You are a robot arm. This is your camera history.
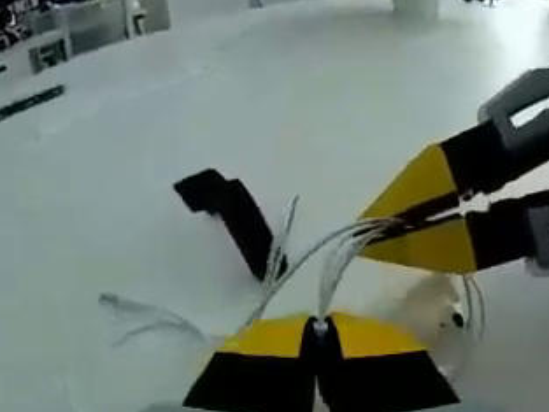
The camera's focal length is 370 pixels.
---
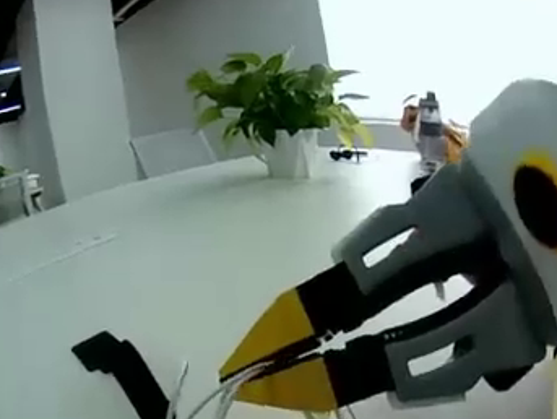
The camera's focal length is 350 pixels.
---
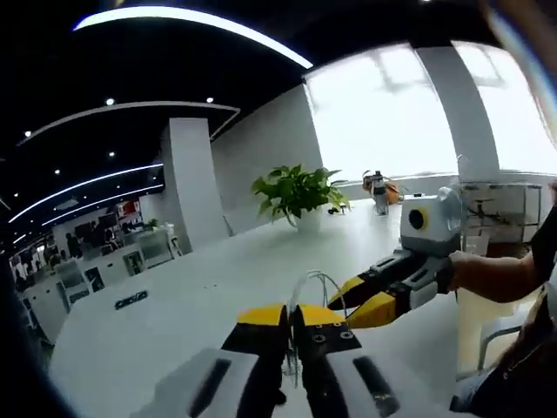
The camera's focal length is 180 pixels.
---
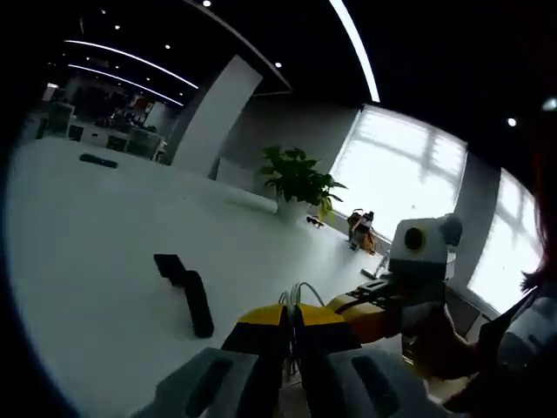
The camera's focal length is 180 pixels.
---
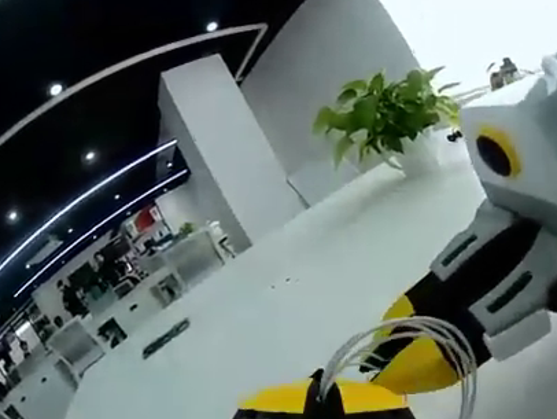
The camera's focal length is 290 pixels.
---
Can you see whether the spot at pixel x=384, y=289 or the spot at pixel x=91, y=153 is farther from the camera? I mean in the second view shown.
spot at pixel x=91, y=153

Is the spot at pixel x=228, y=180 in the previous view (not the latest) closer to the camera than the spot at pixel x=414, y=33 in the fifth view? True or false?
true

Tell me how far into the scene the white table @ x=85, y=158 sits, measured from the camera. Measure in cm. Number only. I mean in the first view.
33.6

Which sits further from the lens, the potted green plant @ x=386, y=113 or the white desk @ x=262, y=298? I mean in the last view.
potted green plant

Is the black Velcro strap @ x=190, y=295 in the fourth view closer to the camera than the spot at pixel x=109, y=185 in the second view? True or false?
true

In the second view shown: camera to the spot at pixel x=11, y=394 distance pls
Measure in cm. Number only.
16.1

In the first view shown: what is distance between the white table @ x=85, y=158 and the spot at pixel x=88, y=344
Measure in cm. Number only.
22.4

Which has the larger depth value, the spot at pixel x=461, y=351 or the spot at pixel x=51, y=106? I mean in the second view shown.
spot at pixel x=51, y=106

